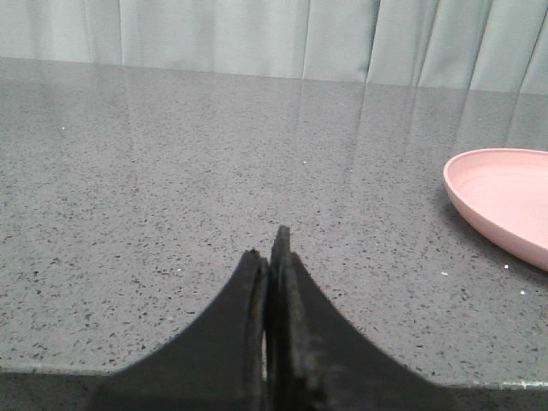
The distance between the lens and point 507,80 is 78.2 centimetres.
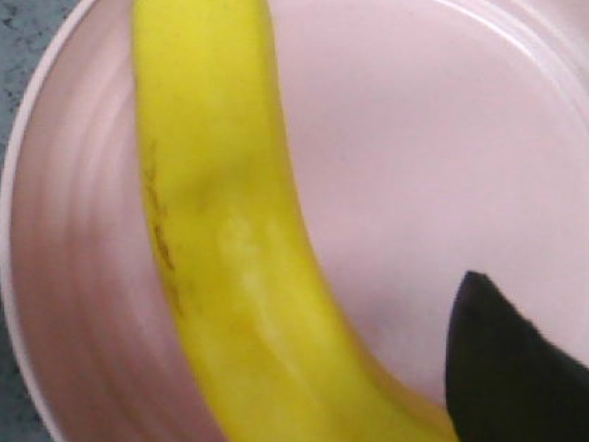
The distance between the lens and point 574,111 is 21.9 centimetres.
